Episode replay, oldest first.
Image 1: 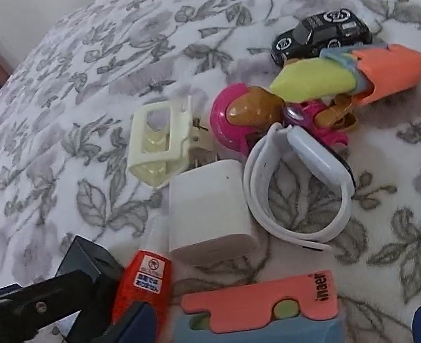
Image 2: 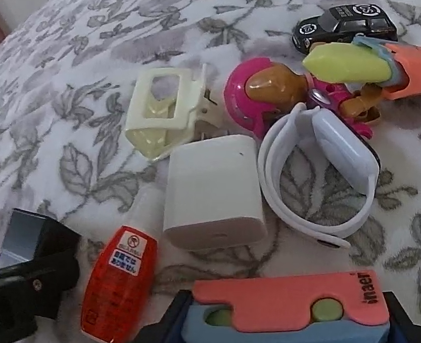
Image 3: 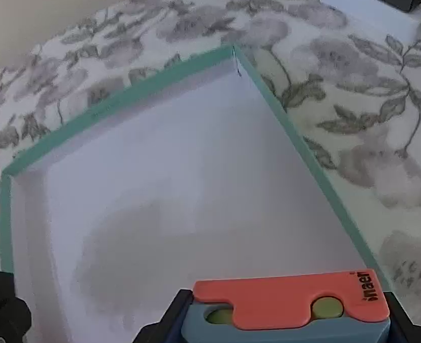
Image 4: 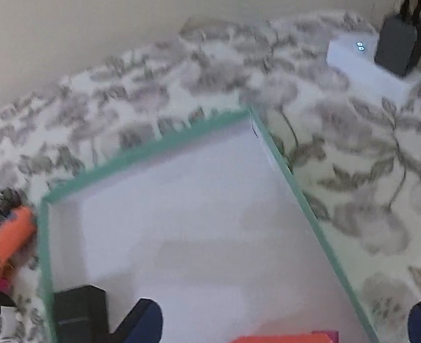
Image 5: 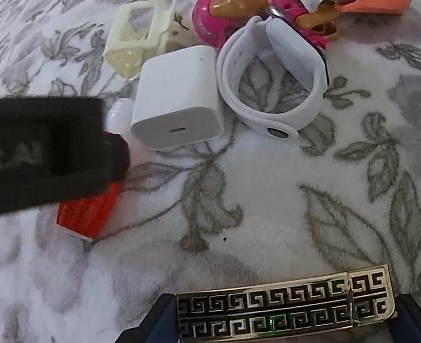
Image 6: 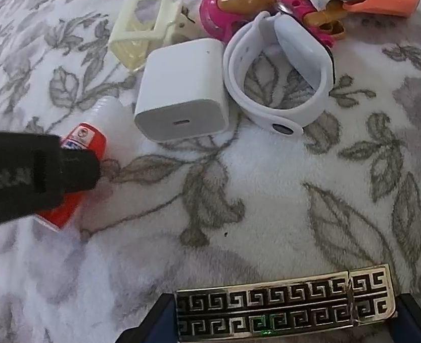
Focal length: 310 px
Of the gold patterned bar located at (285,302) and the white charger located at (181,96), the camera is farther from the white charger.
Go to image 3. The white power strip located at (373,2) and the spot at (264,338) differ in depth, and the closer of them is the spot at (264,338).
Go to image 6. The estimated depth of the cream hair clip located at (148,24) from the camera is 173 millimeters.
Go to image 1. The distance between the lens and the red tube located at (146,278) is 148 millimeters.
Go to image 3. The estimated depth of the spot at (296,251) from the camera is 172 millimeters.
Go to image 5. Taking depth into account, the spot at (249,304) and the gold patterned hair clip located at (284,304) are 13 millimeters apart.
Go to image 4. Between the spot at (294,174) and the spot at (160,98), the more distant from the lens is the spot at (160,98).
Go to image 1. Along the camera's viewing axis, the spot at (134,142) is 189 millimeters out.
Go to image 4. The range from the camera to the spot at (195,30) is 466 millimeters.
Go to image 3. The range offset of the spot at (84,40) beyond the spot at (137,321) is 183 millimeters.
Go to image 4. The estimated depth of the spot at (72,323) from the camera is 206 millimeters.
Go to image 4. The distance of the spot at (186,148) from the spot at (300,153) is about 108 millimeters.
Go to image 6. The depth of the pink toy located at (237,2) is 144 millimeters.
